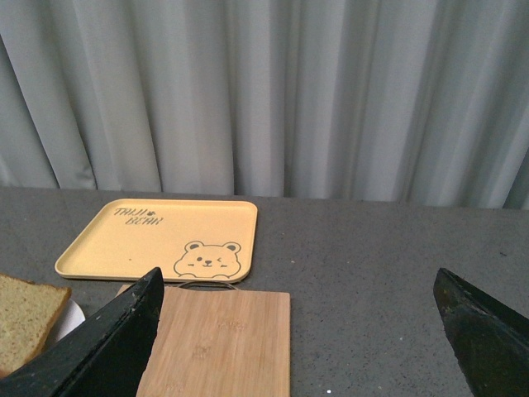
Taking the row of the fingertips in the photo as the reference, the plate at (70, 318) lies below it.
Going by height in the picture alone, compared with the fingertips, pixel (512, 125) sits higher.
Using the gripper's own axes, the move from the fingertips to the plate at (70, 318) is 24.6 cm left, 25.3 cm down and 19.8 cm forward.
